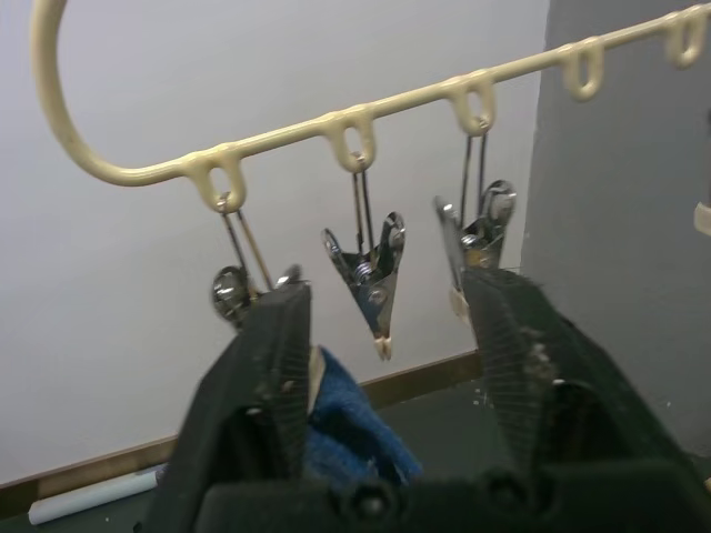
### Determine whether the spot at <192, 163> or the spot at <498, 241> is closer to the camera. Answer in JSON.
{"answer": "spot at <192, 163>"}

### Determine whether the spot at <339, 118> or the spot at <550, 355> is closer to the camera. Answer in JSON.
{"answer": "spot at <550, 355>"}

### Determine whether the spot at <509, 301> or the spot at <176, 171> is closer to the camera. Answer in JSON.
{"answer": "spot at <509, 301>"}

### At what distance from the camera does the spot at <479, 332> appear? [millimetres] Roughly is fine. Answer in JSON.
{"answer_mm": 96}

